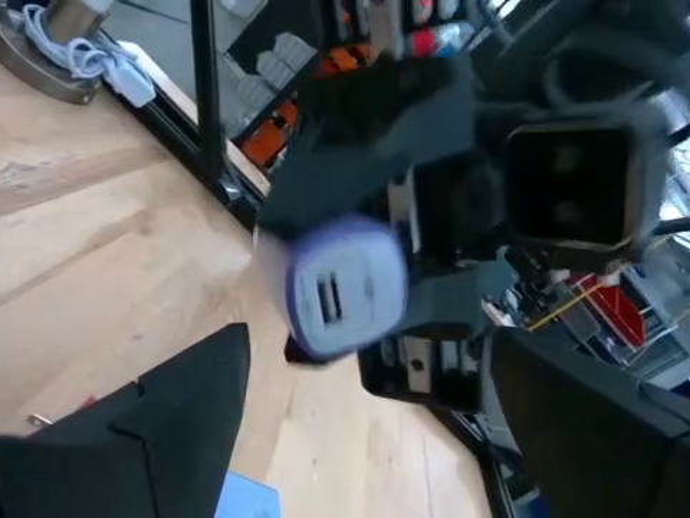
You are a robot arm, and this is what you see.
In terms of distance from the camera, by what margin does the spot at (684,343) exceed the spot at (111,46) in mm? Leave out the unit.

4441

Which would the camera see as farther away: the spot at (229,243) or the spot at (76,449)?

spot at (229,243)

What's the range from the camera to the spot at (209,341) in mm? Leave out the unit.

92

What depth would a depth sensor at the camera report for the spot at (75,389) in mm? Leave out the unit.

238

